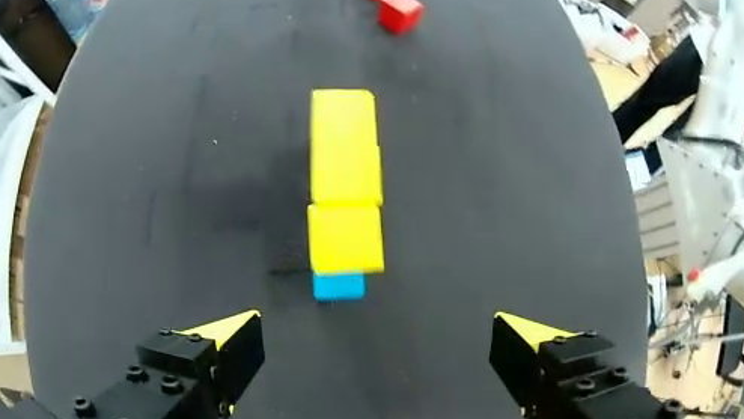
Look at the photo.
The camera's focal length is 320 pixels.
What's the yellow cube at (342,232)'s width? -> 32 millimeters
camera to the small red cube at (399,12) distance pls -> 264 millimeters
